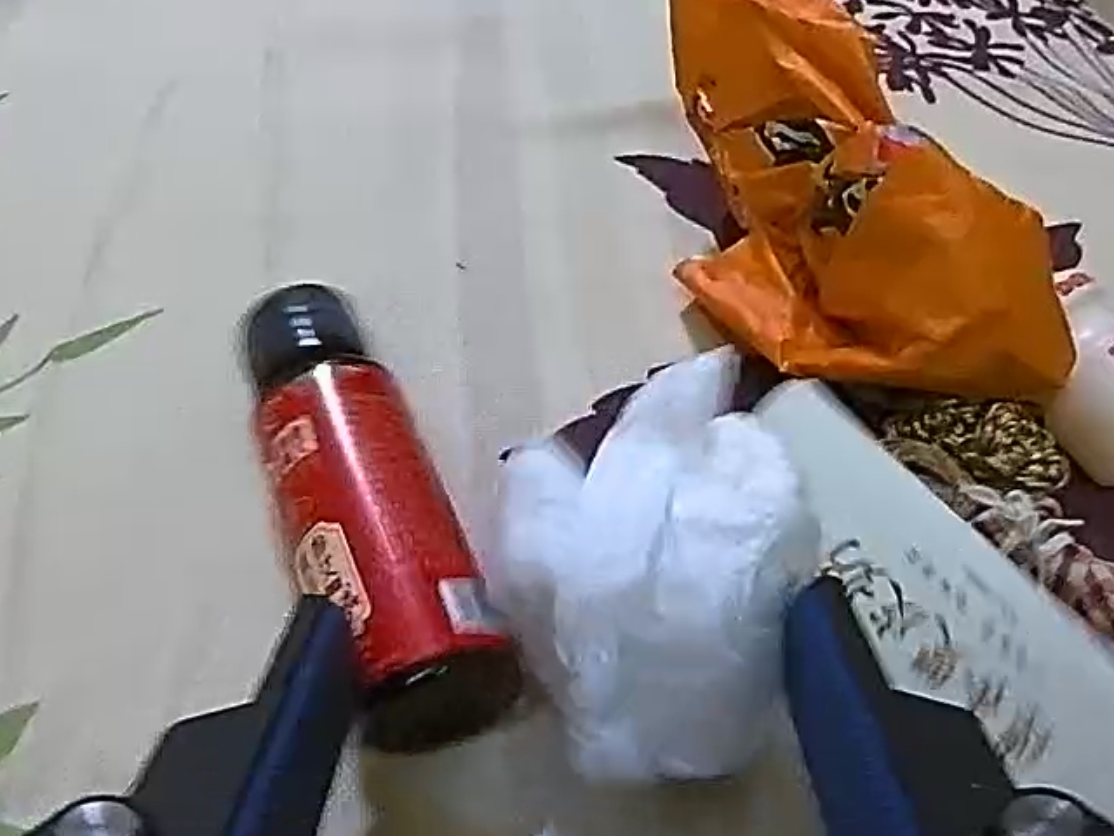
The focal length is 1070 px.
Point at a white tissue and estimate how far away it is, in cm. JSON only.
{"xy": [644, 580], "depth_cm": 11.4}
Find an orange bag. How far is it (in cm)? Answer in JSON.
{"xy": [886, 265], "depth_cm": 15.0}
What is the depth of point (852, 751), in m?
0.092
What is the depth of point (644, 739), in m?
0.119
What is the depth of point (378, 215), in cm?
20.4
